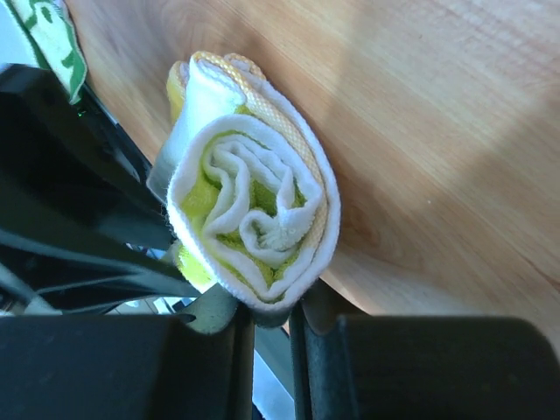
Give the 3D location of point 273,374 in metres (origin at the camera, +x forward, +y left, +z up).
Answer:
(0.352, 0.003, -0.173)

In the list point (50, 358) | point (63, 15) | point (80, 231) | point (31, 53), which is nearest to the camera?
point (50, 358)

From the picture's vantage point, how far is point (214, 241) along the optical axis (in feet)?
0.325

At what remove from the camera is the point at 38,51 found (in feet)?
1.081

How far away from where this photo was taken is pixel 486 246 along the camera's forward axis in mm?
78

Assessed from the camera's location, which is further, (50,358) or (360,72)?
(360,72)

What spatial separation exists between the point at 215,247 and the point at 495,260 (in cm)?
7.1

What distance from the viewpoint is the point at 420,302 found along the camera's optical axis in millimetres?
107

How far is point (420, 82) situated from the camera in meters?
0.070

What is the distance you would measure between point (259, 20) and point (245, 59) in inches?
0.53

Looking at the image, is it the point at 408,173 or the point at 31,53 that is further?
the point at 31,53

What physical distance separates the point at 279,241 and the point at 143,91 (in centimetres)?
16.7

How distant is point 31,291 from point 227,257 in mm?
116

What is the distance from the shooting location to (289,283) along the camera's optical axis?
0.316 ft

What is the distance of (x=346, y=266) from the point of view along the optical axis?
132 millimetres

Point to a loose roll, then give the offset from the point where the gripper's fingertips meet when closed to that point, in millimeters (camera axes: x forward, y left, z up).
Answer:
(254, 210), offset (-44, 6, 20)

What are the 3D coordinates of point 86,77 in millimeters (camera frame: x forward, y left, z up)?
(339, 192, 133)

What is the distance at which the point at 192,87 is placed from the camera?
121 millimetres
